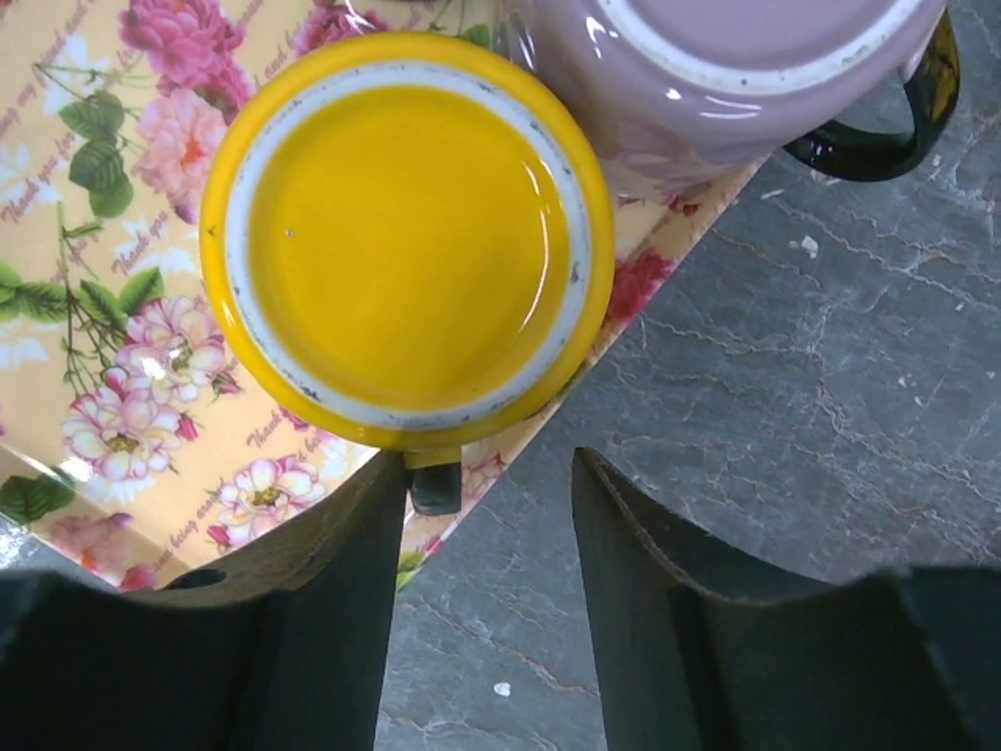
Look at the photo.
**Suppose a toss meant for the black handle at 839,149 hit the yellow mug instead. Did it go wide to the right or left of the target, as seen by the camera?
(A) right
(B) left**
B

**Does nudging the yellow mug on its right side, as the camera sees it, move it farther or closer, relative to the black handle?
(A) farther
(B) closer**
A

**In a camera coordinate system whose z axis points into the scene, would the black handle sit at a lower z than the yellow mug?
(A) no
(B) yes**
A

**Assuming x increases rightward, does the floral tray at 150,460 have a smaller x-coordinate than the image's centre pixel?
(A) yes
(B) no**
A

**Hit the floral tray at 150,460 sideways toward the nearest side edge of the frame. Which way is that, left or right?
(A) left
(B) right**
A

